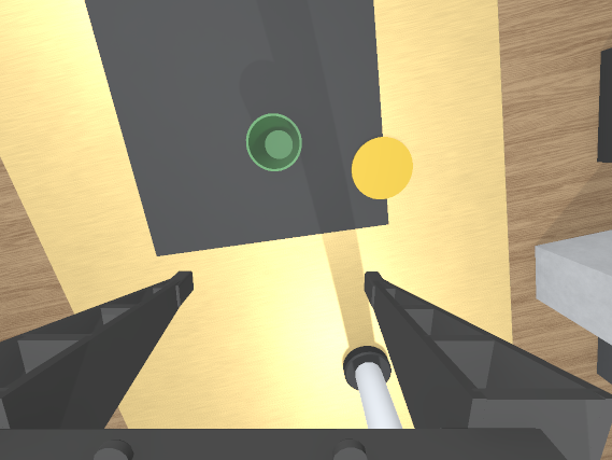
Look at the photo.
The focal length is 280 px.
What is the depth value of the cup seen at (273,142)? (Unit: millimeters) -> approx. 440 millimeters
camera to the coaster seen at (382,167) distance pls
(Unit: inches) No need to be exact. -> approx. 18 inches
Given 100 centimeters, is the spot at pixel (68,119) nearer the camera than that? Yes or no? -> yes
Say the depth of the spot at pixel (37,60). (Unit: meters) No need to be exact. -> approx. 0.41 meters
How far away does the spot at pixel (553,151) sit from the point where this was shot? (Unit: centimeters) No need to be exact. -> approx. 118 centimeters
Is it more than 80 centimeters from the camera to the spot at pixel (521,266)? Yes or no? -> yes
